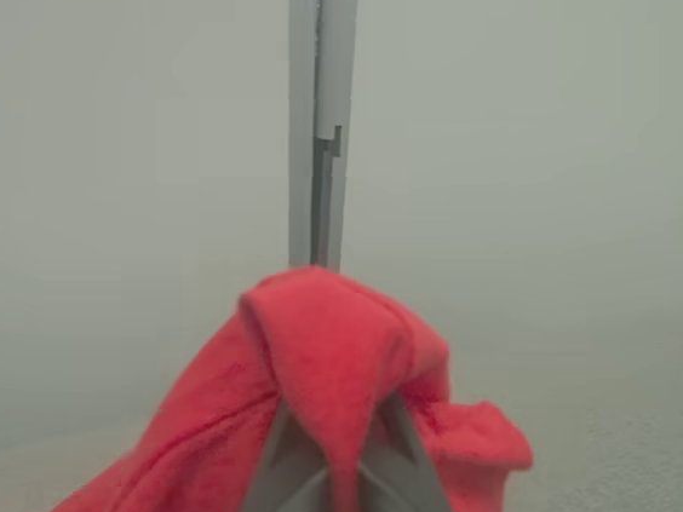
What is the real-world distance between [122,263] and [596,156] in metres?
0.646

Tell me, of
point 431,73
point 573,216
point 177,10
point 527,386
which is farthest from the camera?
point 573,216

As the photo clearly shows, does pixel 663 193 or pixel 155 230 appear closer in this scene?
pixel 155 230

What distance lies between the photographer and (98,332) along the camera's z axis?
25.06 inches

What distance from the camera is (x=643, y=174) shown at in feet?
2.960

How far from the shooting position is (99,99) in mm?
566

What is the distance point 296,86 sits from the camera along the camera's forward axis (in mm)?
646

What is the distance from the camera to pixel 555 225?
34.31 inches

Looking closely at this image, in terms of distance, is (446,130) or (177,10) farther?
(446,130)

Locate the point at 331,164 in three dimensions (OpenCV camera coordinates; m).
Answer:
(-0.010, -0.103, 0.699)

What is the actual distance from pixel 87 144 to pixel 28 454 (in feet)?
1.013

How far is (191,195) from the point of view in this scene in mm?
633

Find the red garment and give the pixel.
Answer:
[329,351]

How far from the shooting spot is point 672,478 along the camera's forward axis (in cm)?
35.4

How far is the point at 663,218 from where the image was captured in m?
0.957

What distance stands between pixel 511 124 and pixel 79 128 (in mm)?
504

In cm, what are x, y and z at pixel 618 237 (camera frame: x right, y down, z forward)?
(43.8, -2.8, 93.3)

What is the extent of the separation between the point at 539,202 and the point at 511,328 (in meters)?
0.199
